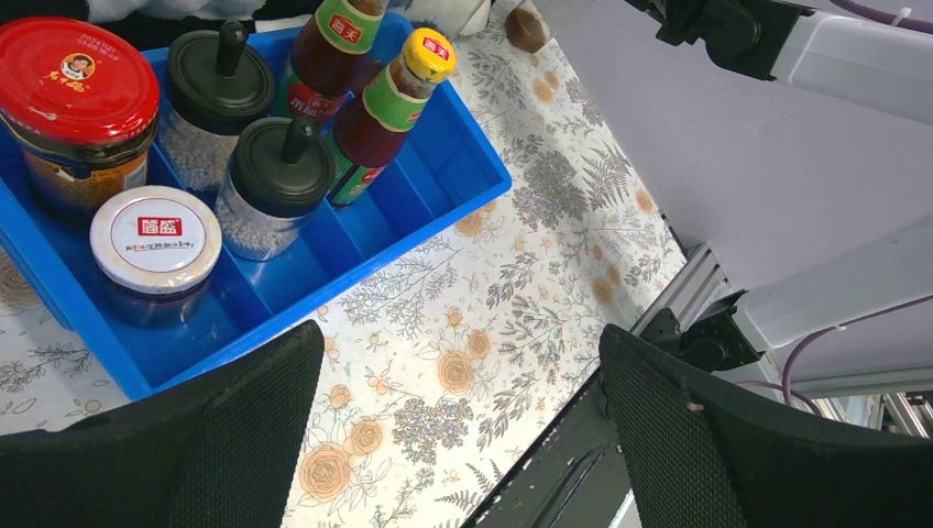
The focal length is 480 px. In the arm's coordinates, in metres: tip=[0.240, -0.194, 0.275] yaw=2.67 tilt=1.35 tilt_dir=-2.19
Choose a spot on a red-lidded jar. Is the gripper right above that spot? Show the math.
Red-lidded jar: pixel (79, 87)
Where the gripper would land: (266, 417)
Error right in the image ≈ -0.138 m
Error up in the image ≈ 0.124 m
Image right, in the arm's axes = (cos(yaw), sin(yaw)) = (cos(2.67), sin(2.67)) = (-0.891, 0.454)
Image up, in the arm's axes = (-sin(yaw), cos(yaw)) = (-0.454, -0.891)
Move = error right × image right + error up × image up = -0.138 × (-0.891, 0.454) + 0.124 × (-0.454, -0.891) = (0.067, -0.173) m
New position = tip + move = (0.240, -0.194) + (0.067, -0.173) = (0.307, -0.367) m
Distance to move = √(0.067² + (-0.173)²) = 0.186 m
Lined up (within 0.02 m)? 0.186 ≥ 0.02, so no
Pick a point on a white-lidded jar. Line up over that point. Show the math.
White-lidded jar: pixel (156, 239)
Where the gripper would land: (266, 417)
Error right in the image ≈ -0.094 m
Error up in the image ≈ 0.076 m
Image right, in the arm's axes = (cos(yaw), sin(yaw)) = (cos(2.67), sin(2.67)) = (-0.891, 0.454)
Image up, in the arm's axes = (-sin(yaw), cos(yaw)) = (-0.454, -0.891)
Move = error right × image right + error up × image up = -0.094 × (-0.891, 0.454) + 0.076 × (-0.454, -0.891) = (0.049, -0.110) m
New position = tip + move = (0.240, -0.194) + (0.049, -0.110) = (0.289, -0.304) m
Distance to move = √(0.049² + (-0.110)²) = 0.120 m
Lined up before moving (within 0.02 m)? 0.120 ≥ 0.02, so no
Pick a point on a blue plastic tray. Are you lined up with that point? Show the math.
Blue plastic tray: pixel (445, 176)
Where the gripper would land: (266, 417)
Error right in the image ≈ 0.131 m
Error up in the image ≈ 0.252 m
Image right, in the arm's axes = (cos(yaw), sin(yaw)) = (cos(2.67), sin(2.67)) = (-0.891, 0.454)
Image up, in the arm's axes = (-sin(yaw), cos(yaw)) = (-0.454, -0.891)
Move = error right × image right + error up × image up = 0.131 × (-0.891, 0.454) + 0.252 × (-0.454, -0.891) = (-0.231, -0.165) m
New position = tip + move = (0.240, -0.194) + (-0.231, -0.165) = (0.009, -0.359) m
Distance to move = √((-0.231)² + (-0.165)²) = 0.284 m
Lined up (within 0.02 m)? 0.284 ≥ 0.02, so no
